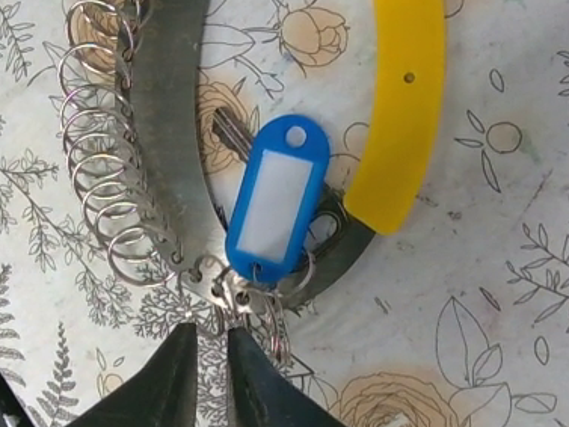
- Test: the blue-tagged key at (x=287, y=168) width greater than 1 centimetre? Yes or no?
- Yes
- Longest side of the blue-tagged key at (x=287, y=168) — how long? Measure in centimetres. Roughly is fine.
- 5 centimetres
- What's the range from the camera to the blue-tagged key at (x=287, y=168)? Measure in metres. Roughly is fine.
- 0.17 metres
